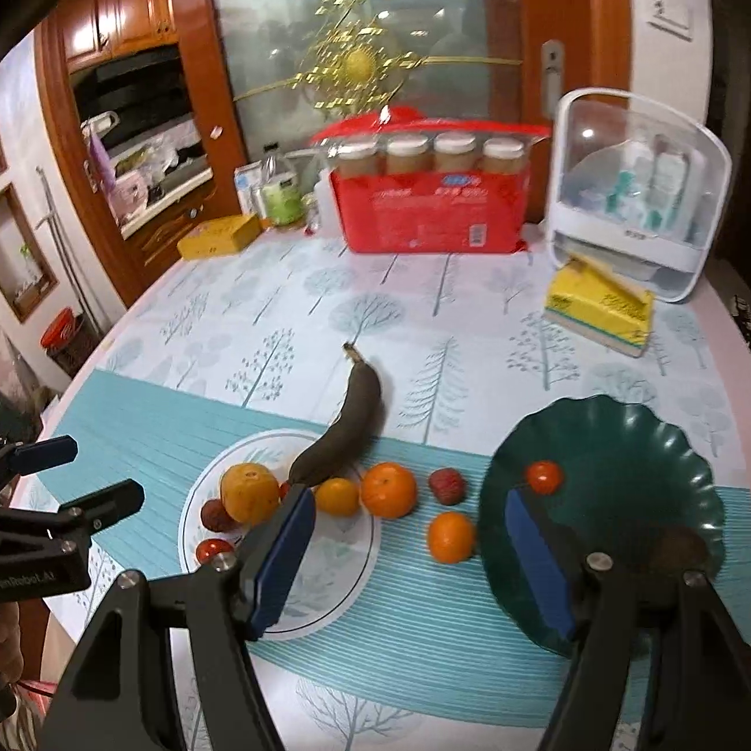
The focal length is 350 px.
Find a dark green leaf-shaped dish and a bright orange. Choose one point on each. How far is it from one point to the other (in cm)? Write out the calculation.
Dark green leaf-shaped dish: pixel (635, 483), depth ~ 26.7 cm
Bright orange: pixel (387, 486), depth ~ 26.2 cm
Offset across the image ~ 22.1 cm
Depth offset = 26.7 - 26.2 = 0.5 cm
Distance = sqrt(offset across the image**2 + depth offset**2) = sqrt(22.1**2 + 0.5**2) = 22.1 cm
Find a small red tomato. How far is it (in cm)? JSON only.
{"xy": [545, 475], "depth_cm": 26.2}
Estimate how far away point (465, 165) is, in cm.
39.9
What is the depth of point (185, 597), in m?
0.062
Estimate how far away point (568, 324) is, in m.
0.398
